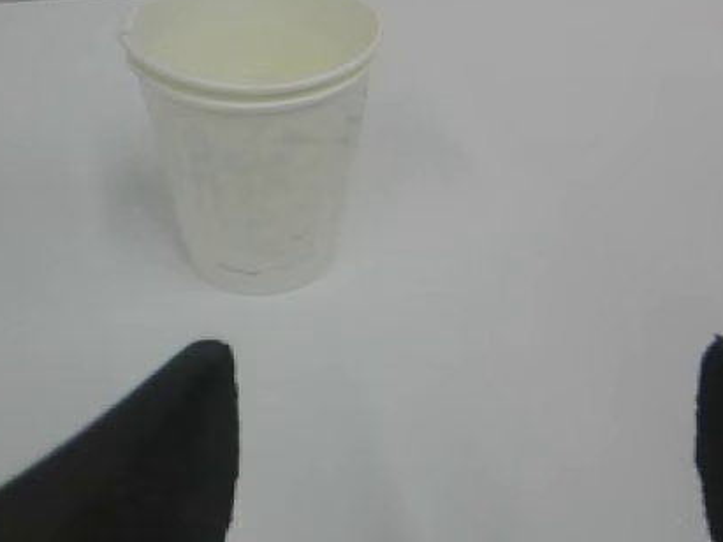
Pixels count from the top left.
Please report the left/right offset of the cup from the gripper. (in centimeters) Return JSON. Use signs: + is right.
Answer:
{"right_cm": -5.8}
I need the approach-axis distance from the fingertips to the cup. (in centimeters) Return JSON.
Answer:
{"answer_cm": 12.1}
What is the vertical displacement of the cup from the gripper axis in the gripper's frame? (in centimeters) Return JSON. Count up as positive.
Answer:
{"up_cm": 0.1}
